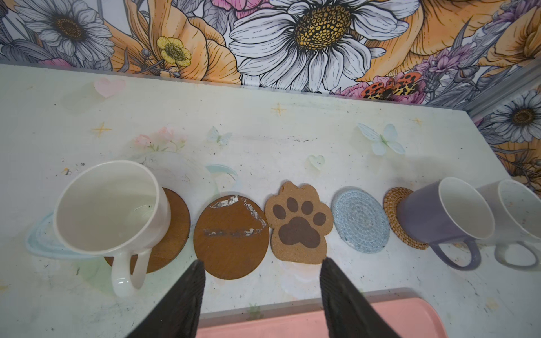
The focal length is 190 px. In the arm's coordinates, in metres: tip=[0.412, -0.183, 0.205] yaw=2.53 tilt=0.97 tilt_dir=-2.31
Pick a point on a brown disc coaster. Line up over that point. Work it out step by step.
Brown disc coaster: at (166, 250)
Going straight down, the gripper lands at: (239, 271)
Offset right in the picture ~ -0.098 m
Offset up in the picture ~ 0.023 m
Picture right, in the arm's axes = (cos(yaw), sin(yaw)) = (cos(2.53), sin(2.53)) = (-0.819, 0.574)
Picture up, in the arm's axes = (-sin(yaw), cos(yaw)) = (-0.574, -0.819)
Move = offset right * picture right + offset up * picture up = -0.098 * (-0.819, 0.574) + 0.023 * (-0.574, -0.819) = (0.067, -0.075) m
New position = tip + move = (0.412, -0.183) + (0.067, -0.075) = (0.479, -0.258) m
Distance to move = sqrt(0.067**2 + (-0.075)**2) = 0.101 m
Lined up before moving (within 0.02 m)? 0.101 >= 0.02, so no
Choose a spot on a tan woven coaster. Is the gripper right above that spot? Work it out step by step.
Tan woven coaster: at (397, 194)
Going straight down, the gripper lands at: (239, 271)
Offset right in the picture ~ 0.303 m
Offset up in the picture ~ 0.124 m
Picture right, in the arm's axes = (cos(yaw), sin(yaw)) = (cos(2.53), sin(2.53)) = (-0.819, 0.574)
Picture up, in the arm's axes = (-sin(yaw), cos(yaw)) = (-0.574, -0.819)
Move = offset right * picture right + offset up * picture up = 0.303 * (-0.819, 0.574) + 0.124 * (-0.574, -0.819) = (-0.319, 0.072) m
New position = tip + move = (0.412, -0.183) + (-0.319, 0.072) = (0.093, -0.111) m
Distance to move = sqrt((-0.319)**2 + 0.072**2) = 0.327 m
Lined up (within 0.02 m)? 0.327 >= 0.02, so no
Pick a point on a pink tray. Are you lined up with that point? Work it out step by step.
Pink tray: at (410, 315)
Going straight down, the gripper lands at: (239, 271)
Offset right in the picture ~ 0.256 m
Offset up in the picture ~ -0.055 m
Picture right, in the arm's axes = (cos(yaw), sin(yaw)) = (cos(2.53), sin(2.53)) = (-0.819, 0.574)
Picture up, in the arm's axes = (-sin(yaw), cos(yaw)) = (-0.574, -0.819)
Move = offset right * picture right + offset up * picture up = 0.256 * (-0.819, 0.574) + (-0.055) * (-0.574, -0.819) = (-0.178, 0.192) m
New position = tip + move = (0.412, -0.183) + (-0.178, 0.192) = (0.234, 0.009) m
Distance to move = sqrt((-0.178)**2 + 0.192**2) = 0.262 m
Lined up (within 0.02 m)? 0.262 >= 0.02, so no
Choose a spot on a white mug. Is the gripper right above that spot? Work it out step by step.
White mug: at (122, 188)
Going straight down, the gripper lands at: (239, 271)
Offset right in the picture ~ -0.143 m
Offset up in the picture ~ 0.080 m
Picture right, in the arm's axes = (cos(yaw), sin(yaw)) = (cos(2.53), sin(2.53)) = (-0.819, 0.574)
Picture up, in the arm's axes = (-sin(yaw), cos(yaw)) = (-0.574, -0.819)
Move = offset right * picture right + offset up * picture up = -0.143 * (-0.819, 0.574) + 0.080 * (-0.574, -0.819) = (0.071, -0.148) m
New position = tip + move = (0.412, -0.183) + (0.071, -0.148) = (0.483, -0.331) m
Distance to move = sqrt(0.071**2 + (-0.148)**2) = 0.164 m
Lined up (within 0.02 m)? 0.164 >= 0.02, so no
